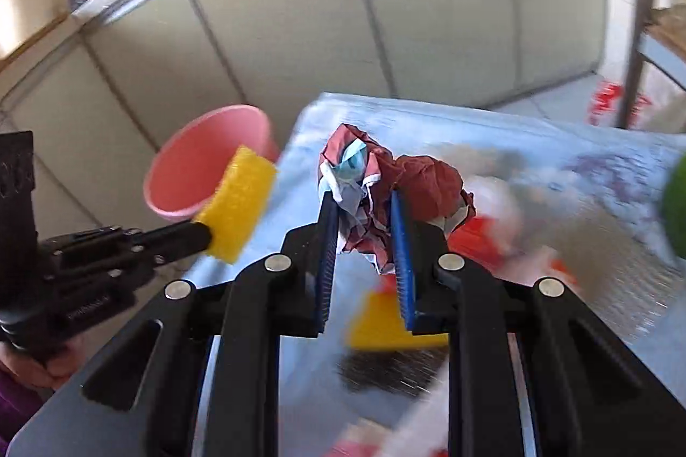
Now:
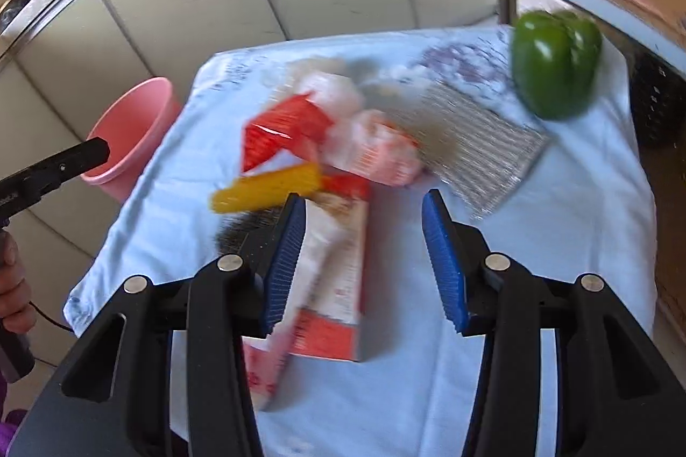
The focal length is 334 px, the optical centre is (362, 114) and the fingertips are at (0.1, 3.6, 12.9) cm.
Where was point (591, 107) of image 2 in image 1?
out of view
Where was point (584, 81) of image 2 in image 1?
out of view
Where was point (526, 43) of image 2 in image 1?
out of view
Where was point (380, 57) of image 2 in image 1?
[530, 152]
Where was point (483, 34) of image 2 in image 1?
[636, 145]
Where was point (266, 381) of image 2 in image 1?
out of view
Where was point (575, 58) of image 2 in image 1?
out of view
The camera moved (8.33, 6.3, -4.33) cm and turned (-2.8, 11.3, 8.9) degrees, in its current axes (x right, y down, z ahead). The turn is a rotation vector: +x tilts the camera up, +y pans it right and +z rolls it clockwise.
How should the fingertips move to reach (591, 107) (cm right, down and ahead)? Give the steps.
Same point in image 1: out of view, so can't triangulate
Estimated depth ≈ 23.8 cm
Right of the camera ≈ 19.7 cm
Down from the camera ≈ -0.7 cm
Offset = (right, down, depth) - fingertips = (19.7, -0.7, 23.8) - (0.1, 3.6, 12.9) = (19.6, -4.3, 10.9) cm
If I closed now, would that point be between the fingertips? no
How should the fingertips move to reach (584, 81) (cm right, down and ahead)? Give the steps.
Same point in image 1: out of view, so can't triangulate
Estimated depth ≈ 21.5 cm
Right of the camera ≈ 17.1 cm
Down from the camera ≈ -2.5 cm
Offset = (right, down, depth) - fingertips = (17.1, -2.5, 21.5) - (0.1, 3.6, 12.9) = (17.0, -6.1, 8.6) cm
If I closed now, would that point be between the fingertips? no
